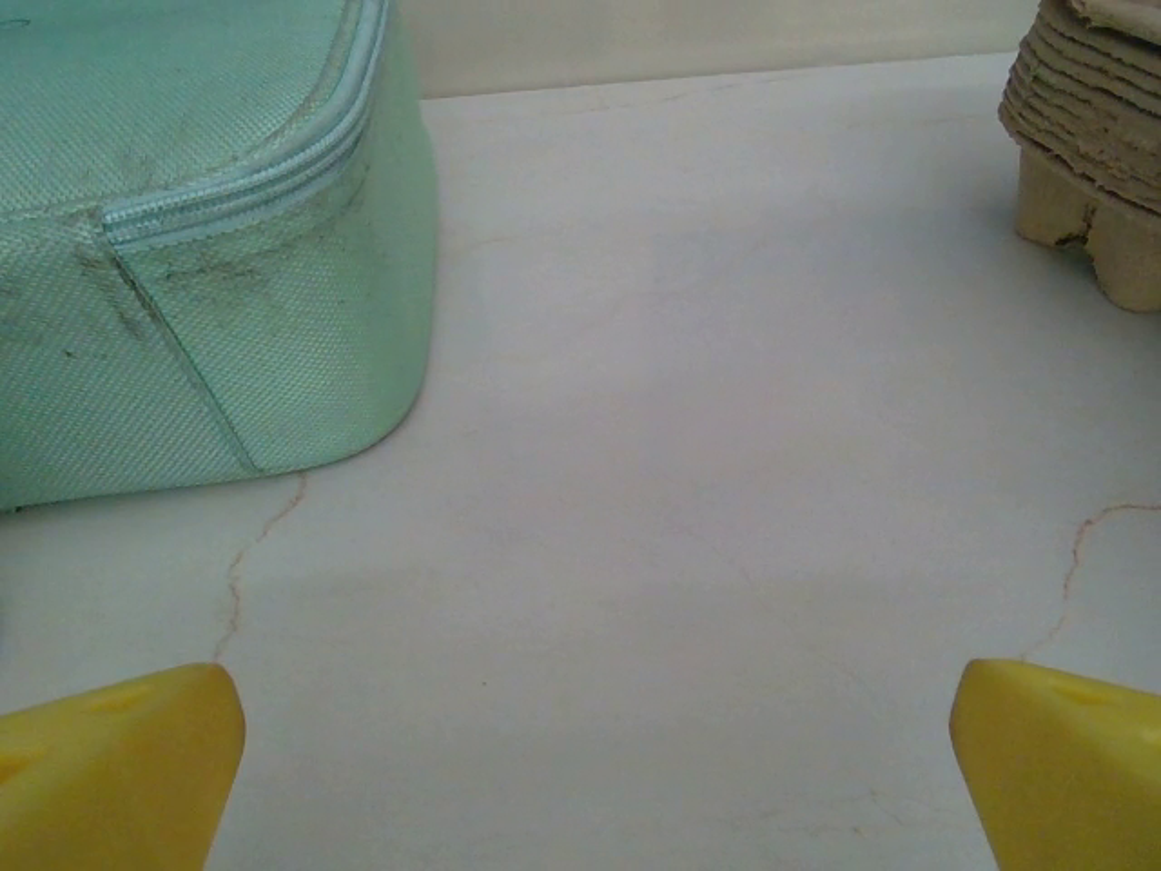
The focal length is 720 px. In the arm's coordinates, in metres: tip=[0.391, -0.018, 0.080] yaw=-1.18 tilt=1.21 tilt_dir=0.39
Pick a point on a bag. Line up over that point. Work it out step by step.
Bag: pixel (220, 171)
Spot straight below the gripper: (602, 837)
Offset right in the image: about -0.076 m
Offset up in the image: about 0.103 m
Image right, in the arm's axes = (cos(yaw), sin(yaw)) = (cos(-1.18), sin(-1.18)) = (0.381, -0.925)
Image up, in the arm's axes = (-sin(yaw), cos(yaw)) = (0.925, 0.381)
Move = offset right * image right + offset up * image up = -0.076 * (0.381, -0.925) + 0.103 * (0.925, 0.381) = (0.066, 0.110) m
Goal = tip + move = (0.391, -0.018) + (0.066, 0.110) = (0.457, 0.092) m
Length of the move = sqrt(0.066^2 + 0.110^2) = 0.128 m
Already lined up (within 0.02 m)? 0.128 >= 0.02, so no
